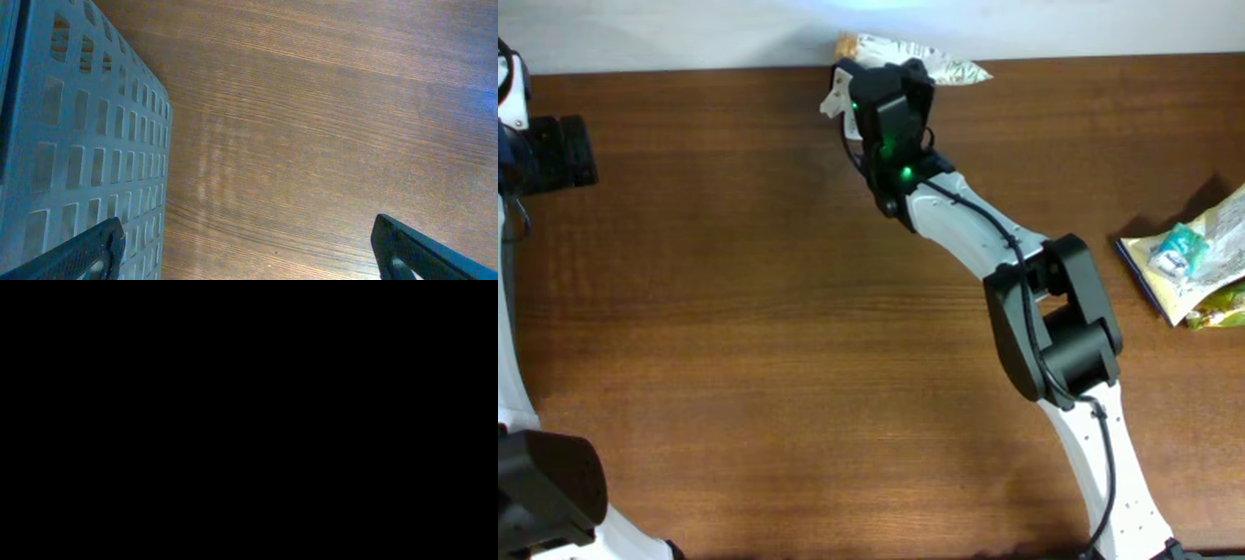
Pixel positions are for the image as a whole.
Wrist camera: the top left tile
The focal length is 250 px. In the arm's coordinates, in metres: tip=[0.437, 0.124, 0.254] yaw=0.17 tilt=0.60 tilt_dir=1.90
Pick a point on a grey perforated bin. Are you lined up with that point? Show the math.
Grey perforated bin: pixel (78, 156)
Spot straight below the gripper: (269, 189)
Error right in the picture ≈ -0.113 m
Error up in the picture ≈ 0.032 m
Picture right, in the arm's axes = (cos(yaw), sin(yaw)) = (cos(0.17), sin(0.17)) = (0.986, 0.169)
Picture up, in the arm's axes = (-sin(yaw), cos(yaw)) = (-0.169, 0.986)
Move = error right · picture right + error up · picture up = -0.113 · (0.986, 0.169) + 0.032 · (-0.169, 0.986) = (-0.117, 0.012) m
New position = tip + move = (0.437, 0.124) + (-0.117, 0.012) = (0.320, 0.136) m
Distance to move = √((-0.117)² + 0.012²) = 0.118 m
Lined up (within 0.02 m)? 0.118 ≥ 0.02, so no
